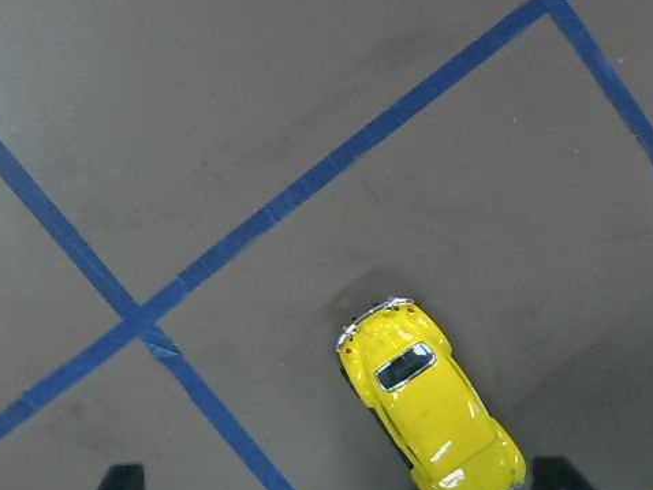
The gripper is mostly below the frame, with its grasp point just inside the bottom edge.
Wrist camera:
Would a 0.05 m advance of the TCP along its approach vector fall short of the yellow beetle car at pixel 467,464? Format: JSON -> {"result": true}
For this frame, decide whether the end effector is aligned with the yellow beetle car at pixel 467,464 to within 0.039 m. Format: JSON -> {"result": false}
